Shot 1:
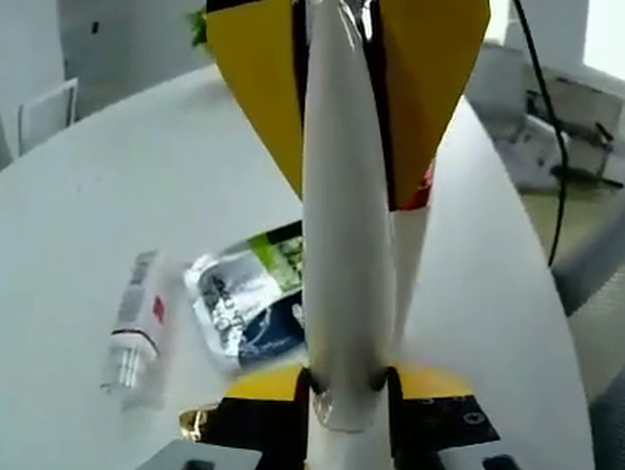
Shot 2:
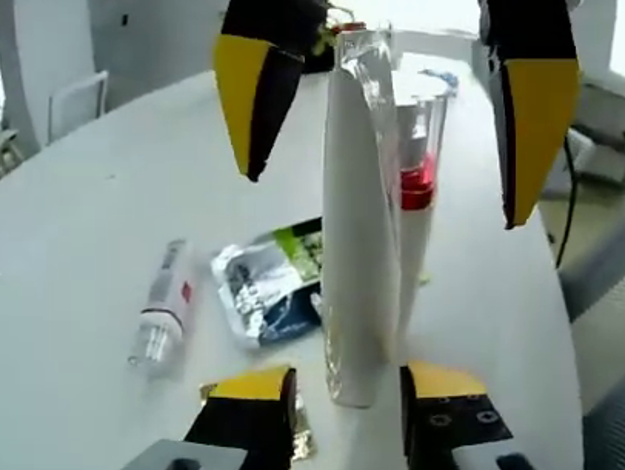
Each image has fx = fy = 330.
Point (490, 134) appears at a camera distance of 514mm.
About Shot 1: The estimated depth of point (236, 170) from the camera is 412mm.
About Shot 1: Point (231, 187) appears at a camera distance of 375mm.
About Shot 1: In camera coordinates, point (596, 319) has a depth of 192mm.
